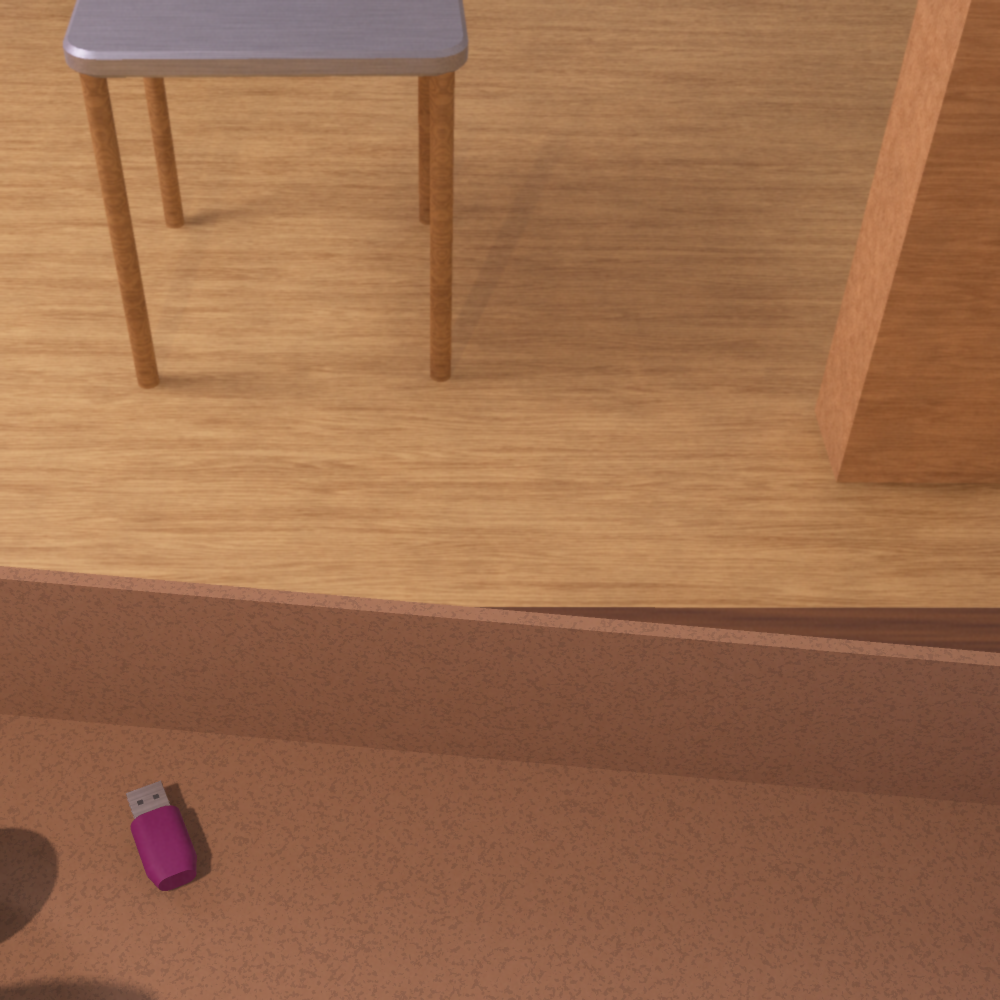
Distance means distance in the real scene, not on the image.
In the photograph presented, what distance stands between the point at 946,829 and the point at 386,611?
20.4cm

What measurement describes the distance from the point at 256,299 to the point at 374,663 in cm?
153.9

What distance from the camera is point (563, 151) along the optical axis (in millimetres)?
2245

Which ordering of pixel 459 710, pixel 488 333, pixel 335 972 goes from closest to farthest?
1. pixel 335 972
2. pixel 459 710
3. pixel 488 333

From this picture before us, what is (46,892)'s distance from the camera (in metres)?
0.43

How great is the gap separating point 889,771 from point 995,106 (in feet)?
3.46

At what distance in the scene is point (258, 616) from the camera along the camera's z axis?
434mm

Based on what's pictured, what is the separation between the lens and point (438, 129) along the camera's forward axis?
5.069 feet

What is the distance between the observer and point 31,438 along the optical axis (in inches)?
66.45

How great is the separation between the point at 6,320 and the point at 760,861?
1.64 meters

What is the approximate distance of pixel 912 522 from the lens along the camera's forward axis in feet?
5.36

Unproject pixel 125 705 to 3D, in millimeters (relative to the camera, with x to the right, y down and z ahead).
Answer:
(-130, 71, 472)

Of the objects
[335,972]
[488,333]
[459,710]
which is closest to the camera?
[335,972]

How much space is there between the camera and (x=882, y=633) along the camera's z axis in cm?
52.8

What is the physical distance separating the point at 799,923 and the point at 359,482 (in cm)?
125.6

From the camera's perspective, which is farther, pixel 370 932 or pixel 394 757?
pixel 394 757

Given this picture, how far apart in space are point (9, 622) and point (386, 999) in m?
0.17

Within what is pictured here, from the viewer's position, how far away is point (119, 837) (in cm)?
44.8

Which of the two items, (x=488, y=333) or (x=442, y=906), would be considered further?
(x=488, y=333)

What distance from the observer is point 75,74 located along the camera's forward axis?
93.69 inches

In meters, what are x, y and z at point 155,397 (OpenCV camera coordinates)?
(-0.443, -0.132, 1.753)

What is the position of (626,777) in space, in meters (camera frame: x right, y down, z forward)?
(0.044, 0.096, 0.472)

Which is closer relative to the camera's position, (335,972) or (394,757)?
(335,972)
